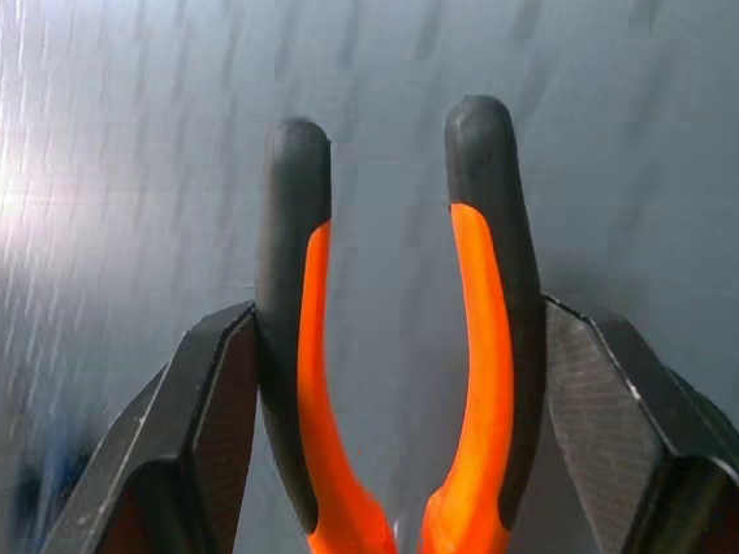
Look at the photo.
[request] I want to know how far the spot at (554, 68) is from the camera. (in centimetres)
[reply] 12.4 cm
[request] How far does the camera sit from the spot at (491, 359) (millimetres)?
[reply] 84 mm
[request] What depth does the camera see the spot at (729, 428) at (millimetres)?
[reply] 64 mm
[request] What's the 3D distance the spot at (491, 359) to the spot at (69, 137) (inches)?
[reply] 8.8 in
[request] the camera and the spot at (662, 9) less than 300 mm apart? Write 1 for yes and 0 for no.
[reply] 1
